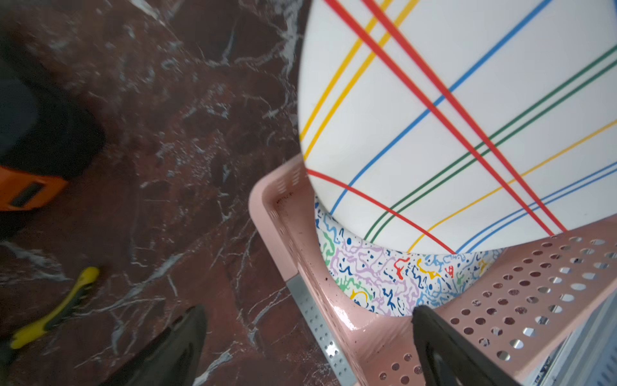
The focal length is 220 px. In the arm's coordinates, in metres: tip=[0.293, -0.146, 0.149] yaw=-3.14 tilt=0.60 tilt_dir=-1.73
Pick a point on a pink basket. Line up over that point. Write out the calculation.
Pink basket: pixel (549, 280)
Going straight down, the gripper lands at: (299, 281)
Error right in the picture ≈ 0.238 m
Error up in the picture ≈ -0.013 m
Picture right, in the arm's axes = (cos(yaw), sin(yaw)) = (cos(-3.14), sin(-3.14)) = (-1.000, -0.002)
Picture up, in the arm's axes = (-sin(yaw), cos(yaw)) = (0.002, -1.000)
Move = error right × picture right + error up × picture up = 0.238 × (-1.000, -0.002) + (-0.013) × (0.002, -1.000) = (-0.238, 0.013) m
Target = tip + move = (0.293, -0.146) + (-0.238, 0.013) = (0.055, -0.133) m
Length of the move = √((-0.238)² + 0.013²) = 0.238 m
Lined up already (within 0.02 m)? 0.238 ≥ 0.02, so no
